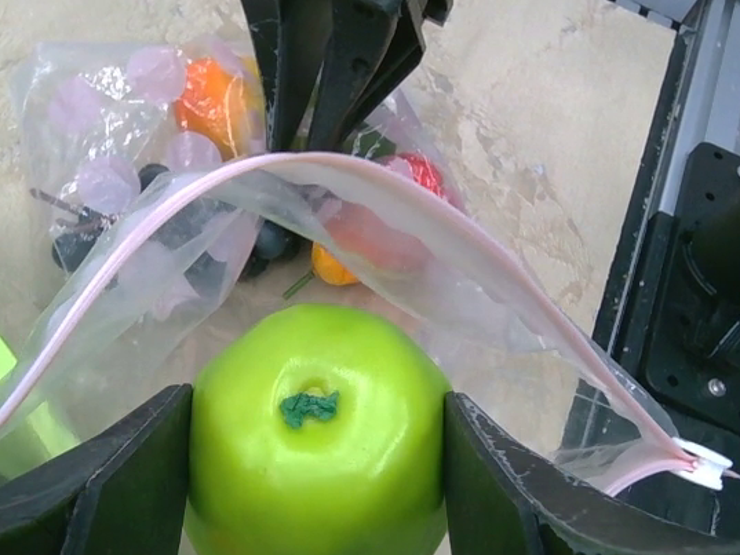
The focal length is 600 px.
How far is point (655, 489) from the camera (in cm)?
28.9
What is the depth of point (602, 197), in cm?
37.9
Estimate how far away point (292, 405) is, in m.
0.127
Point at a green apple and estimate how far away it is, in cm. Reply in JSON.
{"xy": [314, 499], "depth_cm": 12.0}
